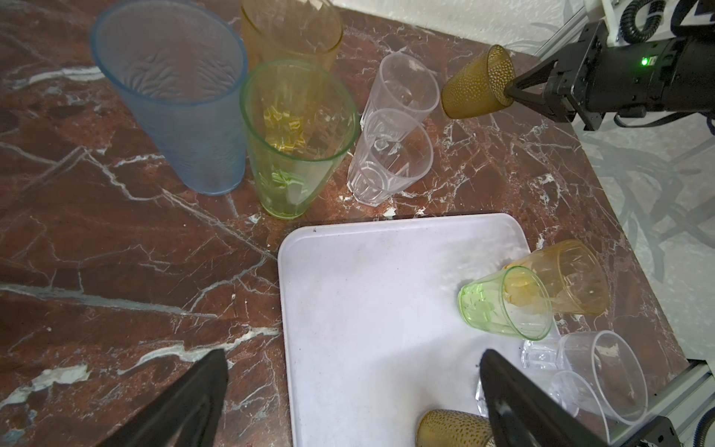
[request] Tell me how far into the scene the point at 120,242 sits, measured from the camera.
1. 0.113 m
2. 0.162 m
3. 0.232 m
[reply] 3
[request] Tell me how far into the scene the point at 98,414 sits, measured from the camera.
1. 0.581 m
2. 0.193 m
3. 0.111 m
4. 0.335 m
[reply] 2
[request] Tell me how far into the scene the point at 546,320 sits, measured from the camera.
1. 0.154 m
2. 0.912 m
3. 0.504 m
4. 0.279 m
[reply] 4
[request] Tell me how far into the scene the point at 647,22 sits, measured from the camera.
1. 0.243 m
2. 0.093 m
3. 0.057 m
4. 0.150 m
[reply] 1
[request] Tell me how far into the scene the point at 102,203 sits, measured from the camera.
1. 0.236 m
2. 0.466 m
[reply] 1
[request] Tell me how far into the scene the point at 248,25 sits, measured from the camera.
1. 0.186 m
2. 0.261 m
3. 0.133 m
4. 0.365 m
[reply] 1
